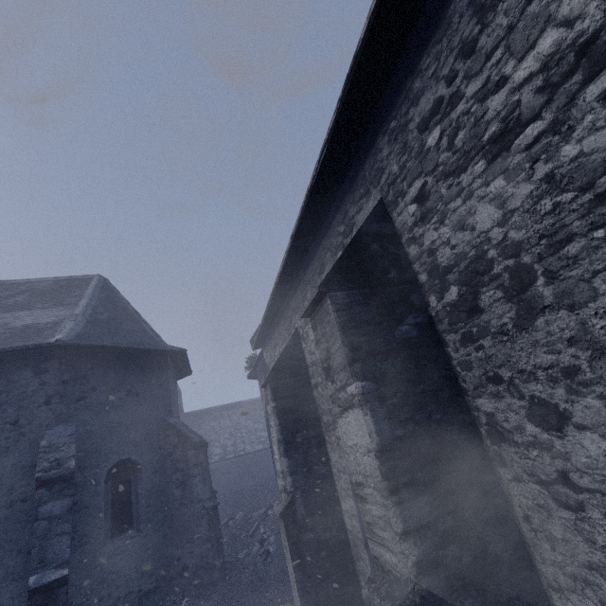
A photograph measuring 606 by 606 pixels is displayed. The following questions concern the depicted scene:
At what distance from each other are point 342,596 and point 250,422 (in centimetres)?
3336

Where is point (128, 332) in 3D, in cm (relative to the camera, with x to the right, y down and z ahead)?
(-618, 105, 1071)

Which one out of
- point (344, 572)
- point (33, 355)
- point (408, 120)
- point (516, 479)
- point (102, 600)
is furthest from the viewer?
point (33, 355)

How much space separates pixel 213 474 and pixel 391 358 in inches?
1350

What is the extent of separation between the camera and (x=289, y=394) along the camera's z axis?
672 centimetres

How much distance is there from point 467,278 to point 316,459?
515cm

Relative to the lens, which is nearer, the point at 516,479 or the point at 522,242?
the point at 522,242

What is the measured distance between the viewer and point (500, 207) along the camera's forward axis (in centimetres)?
235

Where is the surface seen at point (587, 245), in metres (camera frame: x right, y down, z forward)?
(1.75, -0.35, 1.87)

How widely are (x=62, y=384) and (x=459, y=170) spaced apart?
33.8 feet

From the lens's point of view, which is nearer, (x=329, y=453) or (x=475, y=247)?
(x=475, y=247)

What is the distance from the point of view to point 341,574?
559 centimetres

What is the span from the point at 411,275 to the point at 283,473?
4876mm

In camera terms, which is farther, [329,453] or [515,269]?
[329,453]

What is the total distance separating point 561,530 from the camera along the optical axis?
7.18ft

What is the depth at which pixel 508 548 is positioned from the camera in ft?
7.89

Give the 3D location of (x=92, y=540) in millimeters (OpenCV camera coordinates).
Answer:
(-5193, 5847, 7469)

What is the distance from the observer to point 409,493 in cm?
238

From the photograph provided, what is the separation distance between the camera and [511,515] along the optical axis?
2.52 metres

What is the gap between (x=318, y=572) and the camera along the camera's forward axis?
18.1ft

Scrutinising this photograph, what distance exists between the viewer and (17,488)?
709cm

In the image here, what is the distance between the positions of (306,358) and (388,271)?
13.9ft

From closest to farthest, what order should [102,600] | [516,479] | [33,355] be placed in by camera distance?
[516,479], [102,600], [33,355]
